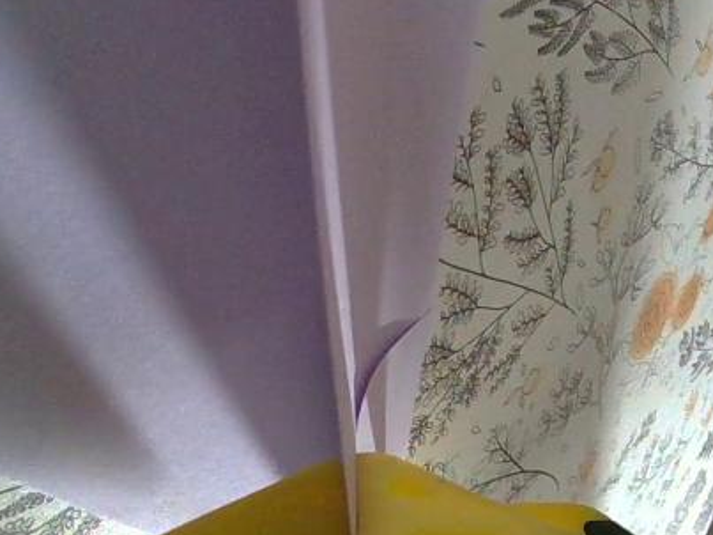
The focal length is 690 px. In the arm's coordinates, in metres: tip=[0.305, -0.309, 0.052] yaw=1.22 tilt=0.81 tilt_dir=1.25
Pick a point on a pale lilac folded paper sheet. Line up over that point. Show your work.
Pale lilac folded paper sheet: pixel (128, 167)
Going straight down, the gripper lands at: (213, 391)
Offset right in the picture ≈ -0.009 m
Offset up in the picture ≈ 0.042 m
Picture right, in the arm's axes = (cos(yaw), sin(yaw)) = (cos(1.22), sin(1.22)) = (0.344, 0.939)
Picture up, in the arm's axes = (-sin(yaw), cos(yaw)) = (-0.939, 0.344)
Move = offset right * picture right + offset up * picture up = -0.009 * (0.344, 0.939) + 0.042 * (-0.939, 0.344) = (-0.043, 0.006) m
Goal = tip + move = (0.305, -0.309) + (-0.043, 0.006) = (0.262, -0.303) m
Length of the move = sqrt((-0.043)^2 + 0.006^2) = 0.043 m
Lined up before the move (within 0.02 m)? 0.043 >= 0.02, so no
